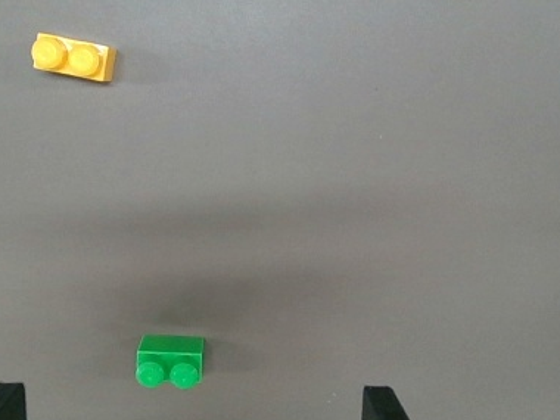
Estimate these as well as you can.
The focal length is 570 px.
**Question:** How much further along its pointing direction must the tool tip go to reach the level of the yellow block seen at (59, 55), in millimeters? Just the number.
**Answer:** 329

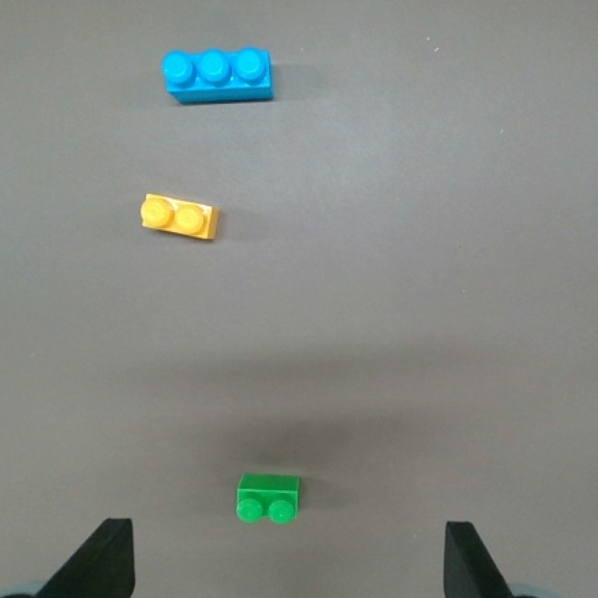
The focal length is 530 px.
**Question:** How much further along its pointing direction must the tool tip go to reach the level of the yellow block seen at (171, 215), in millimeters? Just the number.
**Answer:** 333

